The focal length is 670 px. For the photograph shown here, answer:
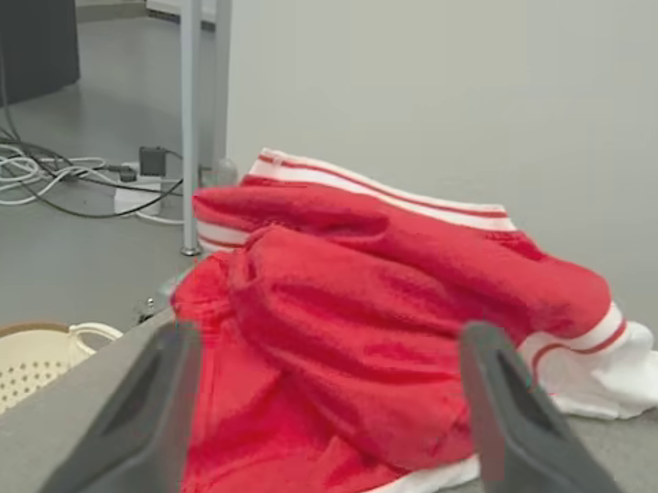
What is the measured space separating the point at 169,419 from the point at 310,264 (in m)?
0.230

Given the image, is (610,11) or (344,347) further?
(610,11)

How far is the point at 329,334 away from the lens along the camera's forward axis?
0.993 ft

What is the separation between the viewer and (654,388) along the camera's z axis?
34.3 cm

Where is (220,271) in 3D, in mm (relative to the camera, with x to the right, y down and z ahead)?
(-60, 15, 373)

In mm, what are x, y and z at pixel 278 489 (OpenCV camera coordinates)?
(-22, 106, 285)

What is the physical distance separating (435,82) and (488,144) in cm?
10.4

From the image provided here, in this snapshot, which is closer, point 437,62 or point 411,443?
point 411,443

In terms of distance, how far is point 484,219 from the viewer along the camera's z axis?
38.1 centimetres

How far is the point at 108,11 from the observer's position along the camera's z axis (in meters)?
3.229

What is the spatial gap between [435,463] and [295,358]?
0.080 m

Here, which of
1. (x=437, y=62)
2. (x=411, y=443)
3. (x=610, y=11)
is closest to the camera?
(x=411, y=443)

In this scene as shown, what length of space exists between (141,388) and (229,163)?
40.01 inches

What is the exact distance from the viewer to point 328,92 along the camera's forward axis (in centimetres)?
94.5

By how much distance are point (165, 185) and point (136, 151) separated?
0.221 metres

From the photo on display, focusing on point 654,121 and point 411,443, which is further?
point 654,121

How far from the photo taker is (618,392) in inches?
13.21

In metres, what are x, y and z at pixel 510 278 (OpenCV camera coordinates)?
(0.087, 0.016, 0.319)

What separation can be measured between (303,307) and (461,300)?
3.09 inches

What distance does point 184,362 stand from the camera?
0.307 feet

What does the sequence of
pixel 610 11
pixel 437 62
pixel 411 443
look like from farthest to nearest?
pixel 437 62 > pixel 610 11 > pixel 411 443

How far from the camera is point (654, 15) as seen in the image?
70.9 centimetres

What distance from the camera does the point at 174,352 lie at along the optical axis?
9.5 cm
